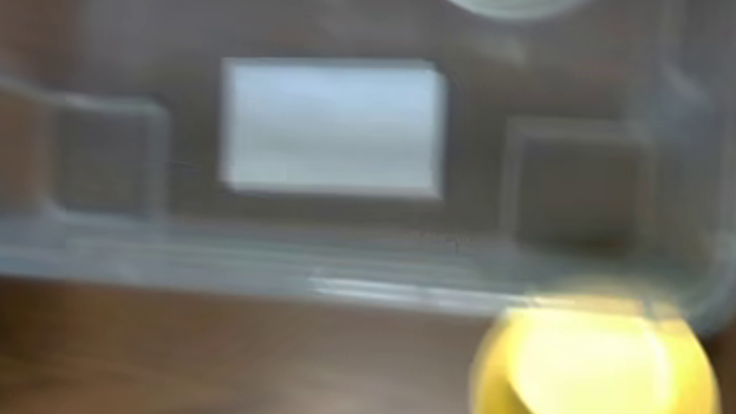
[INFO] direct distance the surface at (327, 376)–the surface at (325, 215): 9.4 centimetres.
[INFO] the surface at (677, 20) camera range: 36.0 centimetres.
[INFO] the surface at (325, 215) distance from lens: 40.4 centimetres.
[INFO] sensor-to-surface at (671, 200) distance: 35.8 centimetres.
